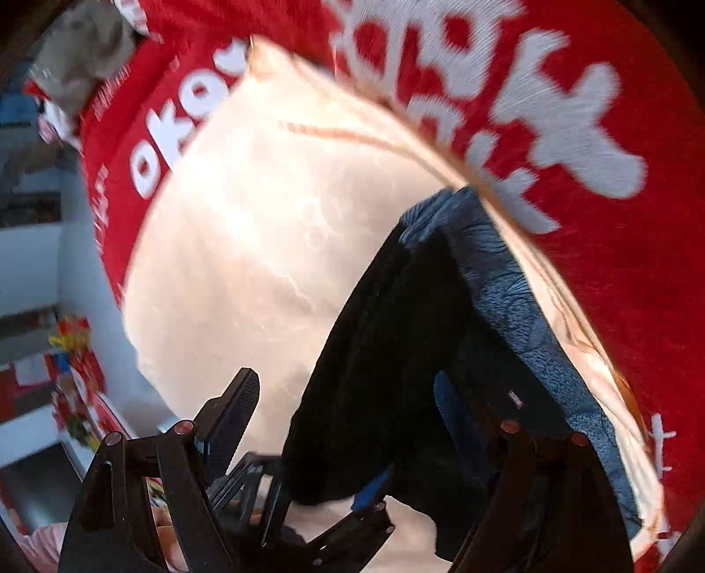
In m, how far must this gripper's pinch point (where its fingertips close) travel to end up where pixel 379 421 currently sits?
0.04

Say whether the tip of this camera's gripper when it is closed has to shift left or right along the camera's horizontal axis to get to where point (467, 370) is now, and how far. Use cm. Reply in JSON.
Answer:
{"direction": "right", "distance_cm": 7.4}

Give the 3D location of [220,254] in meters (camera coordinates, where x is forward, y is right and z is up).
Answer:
(0.221, -0.110, 0.040)

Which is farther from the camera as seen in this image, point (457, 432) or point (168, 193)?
point (168, 193)

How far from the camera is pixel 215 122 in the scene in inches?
8.40

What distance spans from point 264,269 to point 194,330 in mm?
107

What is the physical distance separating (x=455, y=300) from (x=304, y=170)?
144 millimetres

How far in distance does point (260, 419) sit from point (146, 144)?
15.20 inches

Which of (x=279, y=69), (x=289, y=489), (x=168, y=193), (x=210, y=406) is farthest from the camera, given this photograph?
(x=168, y=193)

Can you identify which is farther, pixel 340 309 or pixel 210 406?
pixel 340 309

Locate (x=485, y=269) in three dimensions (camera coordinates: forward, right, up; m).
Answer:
(0.148, 0.084, 0.018)

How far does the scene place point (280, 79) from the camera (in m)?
0.18

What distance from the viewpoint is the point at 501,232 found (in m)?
0.14

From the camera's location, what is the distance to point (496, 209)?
14.6 cm

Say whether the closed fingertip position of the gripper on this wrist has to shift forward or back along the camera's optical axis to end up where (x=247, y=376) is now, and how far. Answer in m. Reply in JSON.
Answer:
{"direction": "back", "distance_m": 0.029}

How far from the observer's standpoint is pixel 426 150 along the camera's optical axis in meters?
0.16

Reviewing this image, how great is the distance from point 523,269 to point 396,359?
0.316 feet

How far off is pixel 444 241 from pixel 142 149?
40.4cm

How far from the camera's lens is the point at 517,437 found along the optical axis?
0.06m

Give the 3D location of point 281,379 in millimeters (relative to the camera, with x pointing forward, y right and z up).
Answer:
(216, -53, -67)

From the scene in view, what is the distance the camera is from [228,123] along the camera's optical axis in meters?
0.21

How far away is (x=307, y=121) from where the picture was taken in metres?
0.18

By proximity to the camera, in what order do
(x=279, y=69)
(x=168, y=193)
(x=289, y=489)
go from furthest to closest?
1. (x=168, y=193)
2. (x=279, y=69)
3. (x=289, y=489)

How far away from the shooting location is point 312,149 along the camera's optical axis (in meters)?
0.19

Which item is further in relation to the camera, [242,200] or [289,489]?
[242,200]

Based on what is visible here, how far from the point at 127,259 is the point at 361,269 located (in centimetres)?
33.6

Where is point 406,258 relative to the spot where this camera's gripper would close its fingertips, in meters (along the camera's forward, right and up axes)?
(0.028, 0.035, 0.060)
